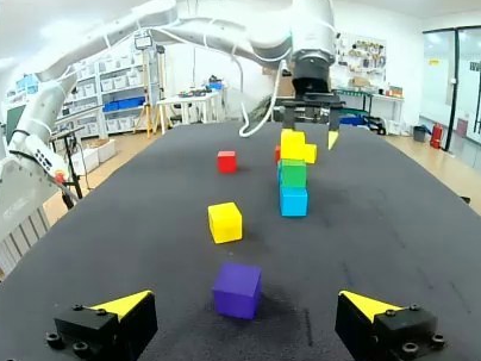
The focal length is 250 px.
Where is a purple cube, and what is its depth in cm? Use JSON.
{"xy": [237, 290], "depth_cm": 16.8}
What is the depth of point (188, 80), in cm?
414.2
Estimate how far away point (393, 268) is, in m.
0.221
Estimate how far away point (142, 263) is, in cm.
23.2
